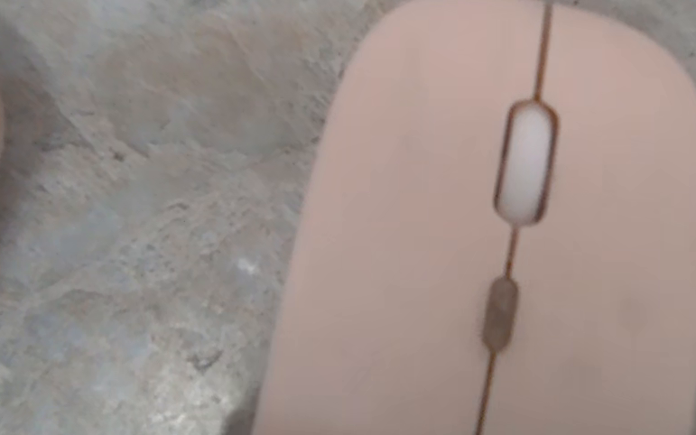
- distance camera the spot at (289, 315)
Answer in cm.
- 9.9cm
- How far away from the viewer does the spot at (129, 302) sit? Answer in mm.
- 115mm
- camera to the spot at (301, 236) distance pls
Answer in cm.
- 9.9cm
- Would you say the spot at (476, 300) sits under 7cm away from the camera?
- Nope
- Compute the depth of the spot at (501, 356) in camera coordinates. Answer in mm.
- 95mm
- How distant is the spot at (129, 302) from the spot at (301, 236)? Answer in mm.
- 35mm
